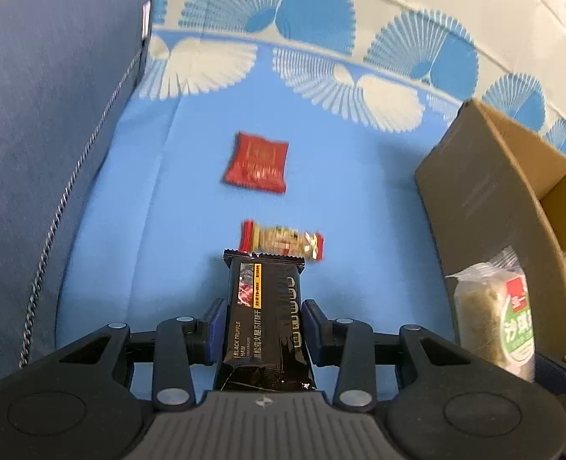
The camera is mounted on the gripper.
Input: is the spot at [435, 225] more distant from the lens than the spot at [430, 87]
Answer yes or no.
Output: No
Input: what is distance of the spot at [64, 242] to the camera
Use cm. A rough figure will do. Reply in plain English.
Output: Close to 20 cm.
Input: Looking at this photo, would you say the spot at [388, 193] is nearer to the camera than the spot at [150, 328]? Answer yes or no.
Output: No
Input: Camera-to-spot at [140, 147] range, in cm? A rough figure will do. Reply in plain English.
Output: Somewhere near 29 cm.
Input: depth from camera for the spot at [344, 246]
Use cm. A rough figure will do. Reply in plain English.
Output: Around 28 cm.
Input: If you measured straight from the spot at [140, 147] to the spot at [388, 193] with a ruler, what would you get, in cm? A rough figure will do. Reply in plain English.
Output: approx 28 cm
